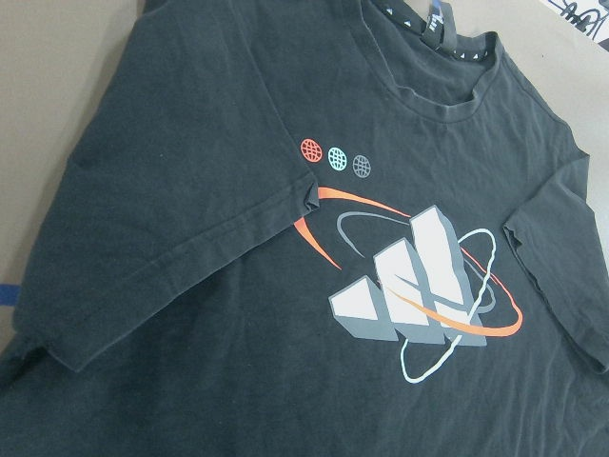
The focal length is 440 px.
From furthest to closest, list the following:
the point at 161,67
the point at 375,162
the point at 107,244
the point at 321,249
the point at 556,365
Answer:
1. the point at 556,365
2. the point at 375,162
3. the point at 321,249
4. the point at 161,67
5. the point at 107,244

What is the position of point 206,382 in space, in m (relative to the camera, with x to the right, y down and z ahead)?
(-0.055, 0.085, 0.248)

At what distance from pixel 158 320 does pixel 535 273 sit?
35.8 centimetres

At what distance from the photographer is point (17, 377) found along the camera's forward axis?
20.1 centimetres

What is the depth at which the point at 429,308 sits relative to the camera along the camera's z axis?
0.352m

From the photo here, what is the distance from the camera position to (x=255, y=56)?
11.93 inches

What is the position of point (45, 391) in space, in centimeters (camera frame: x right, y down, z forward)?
(-12.1, 7.5, 20.6)

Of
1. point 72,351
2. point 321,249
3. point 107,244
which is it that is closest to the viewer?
point 72,351

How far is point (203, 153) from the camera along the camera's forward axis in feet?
0.862

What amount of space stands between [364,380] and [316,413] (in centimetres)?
4.4

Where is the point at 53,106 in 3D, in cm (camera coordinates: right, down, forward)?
(-13.2, -6.6, 23.2)

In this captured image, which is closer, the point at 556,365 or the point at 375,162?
the point at 375,162

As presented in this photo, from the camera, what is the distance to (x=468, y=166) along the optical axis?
40.9 cm

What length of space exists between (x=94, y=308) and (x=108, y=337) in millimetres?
15

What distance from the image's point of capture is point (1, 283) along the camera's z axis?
0.208 metres

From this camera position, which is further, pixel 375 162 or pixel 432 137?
pixel 432 137

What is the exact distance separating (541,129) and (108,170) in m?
0.456

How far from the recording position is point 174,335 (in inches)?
9.57

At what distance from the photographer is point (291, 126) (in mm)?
310

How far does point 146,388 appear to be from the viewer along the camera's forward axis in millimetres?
231

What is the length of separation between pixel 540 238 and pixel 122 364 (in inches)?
15.54

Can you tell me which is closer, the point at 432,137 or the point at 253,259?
the point at 253,259
